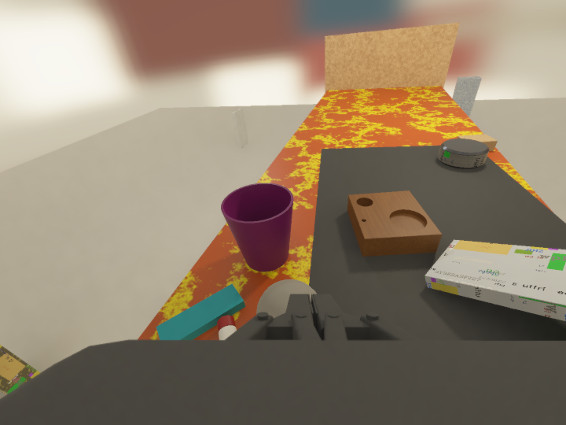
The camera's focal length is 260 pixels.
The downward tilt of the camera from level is 35°.
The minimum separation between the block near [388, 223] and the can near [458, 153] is 18.6 cm.
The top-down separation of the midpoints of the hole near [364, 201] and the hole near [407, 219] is 6.9 cm.
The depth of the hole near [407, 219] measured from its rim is 0.7 cm.
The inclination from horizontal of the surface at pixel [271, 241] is 82°.
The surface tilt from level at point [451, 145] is 1°.
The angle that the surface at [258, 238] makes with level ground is 82°.
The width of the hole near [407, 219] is 4.8 cm.
